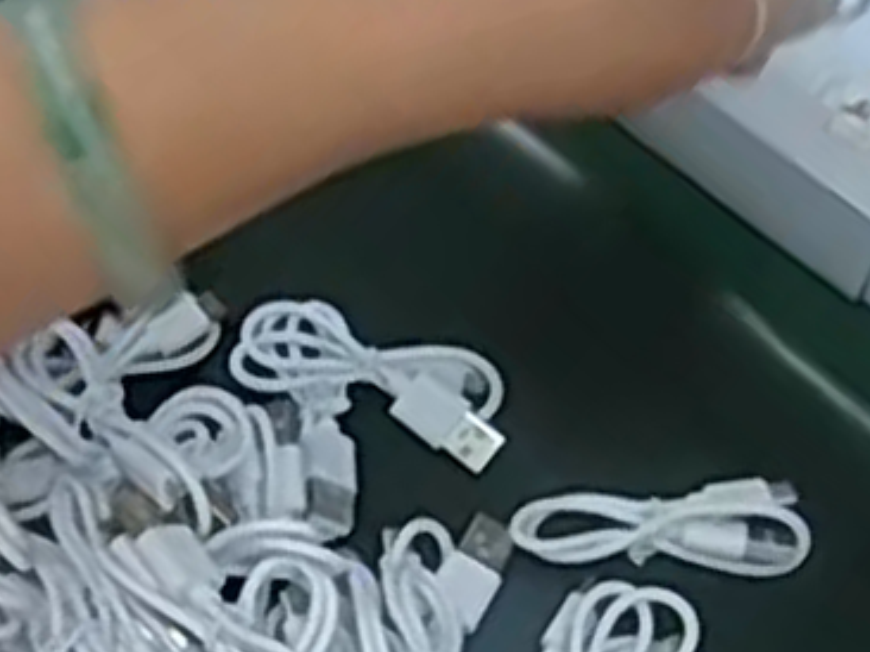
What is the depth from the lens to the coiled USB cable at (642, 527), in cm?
41.0
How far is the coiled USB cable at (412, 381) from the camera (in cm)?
42.5
